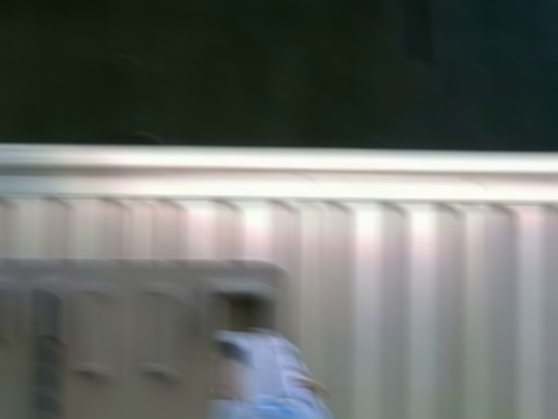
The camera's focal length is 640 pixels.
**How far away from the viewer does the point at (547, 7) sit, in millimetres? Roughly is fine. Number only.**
1358

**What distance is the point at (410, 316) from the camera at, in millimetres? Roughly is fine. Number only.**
463

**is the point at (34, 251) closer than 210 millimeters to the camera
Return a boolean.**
False

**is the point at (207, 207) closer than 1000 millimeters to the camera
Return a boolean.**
True

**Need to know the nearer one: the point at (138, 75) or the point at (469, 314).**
point at (469, 314)

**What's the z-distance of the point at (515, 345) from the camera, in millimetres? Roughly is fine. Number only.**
469

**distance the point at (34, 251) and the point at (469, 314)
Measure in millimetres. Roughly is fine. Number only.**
312

